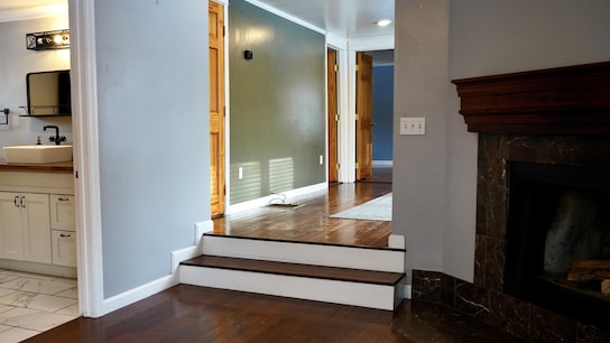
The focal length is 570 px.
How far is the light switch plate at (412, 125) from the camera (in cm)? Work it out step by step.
Opposite edges: (399, 126), (425, 126)
Actual span ≈ 17.4 cm
Span in pixels = 425 − 399 = 26 px
Depth = focal length × actual span / span in pixels = 570 × 17.4 / 26 = 381.5 cm
